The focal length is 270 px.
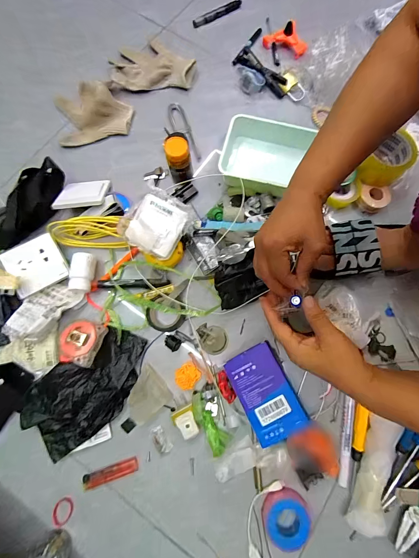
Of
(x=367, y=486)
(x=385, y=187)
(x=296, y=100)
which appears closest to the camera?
(x=367, y=486)

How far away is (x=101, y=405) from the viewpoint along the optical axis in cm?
45.3

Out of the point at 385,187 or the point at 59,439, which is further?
the point at 385,187

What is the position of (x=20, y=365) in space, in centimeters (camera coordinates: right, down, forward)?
(-31.0, 13.9, 48.1)

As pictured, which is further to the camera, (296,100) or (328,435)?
(296,100)

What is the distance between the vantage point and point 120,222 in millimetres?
491

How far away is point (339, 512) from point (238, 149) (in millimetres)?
687

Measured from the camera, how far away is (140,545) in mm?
444

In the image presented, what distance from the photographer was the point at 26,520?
458 millimetres

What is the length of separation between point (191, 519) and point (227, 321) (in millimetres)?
306

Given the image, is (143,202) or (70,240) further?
(70,240)

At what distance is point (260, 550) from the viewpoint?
1.428 feet

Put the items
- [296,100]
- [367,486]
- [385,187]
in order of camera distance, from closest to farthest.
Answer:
[367,486]
[385,187]
[296,100]

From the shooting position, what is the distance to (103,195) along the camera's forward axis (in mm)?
519

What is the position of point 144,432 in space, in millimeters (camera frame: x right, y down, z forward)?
(-102, 245, 463)

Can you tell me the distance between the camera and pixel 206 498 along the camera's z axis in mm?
449

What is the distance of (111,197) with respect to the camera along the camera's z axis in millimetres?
513

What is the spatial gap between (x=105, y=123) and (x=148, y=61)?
20.8cm

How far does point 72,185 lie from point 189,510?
61.1 centimetres

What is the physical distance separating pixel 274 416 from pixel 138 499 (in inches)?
10.00

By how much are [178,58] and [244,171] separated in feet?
1.114

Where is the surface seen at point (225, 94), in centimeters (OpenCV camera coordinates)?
(4.1, -43.6, 59.8)

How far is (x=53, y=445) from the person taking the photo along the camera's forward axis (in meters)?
0.457
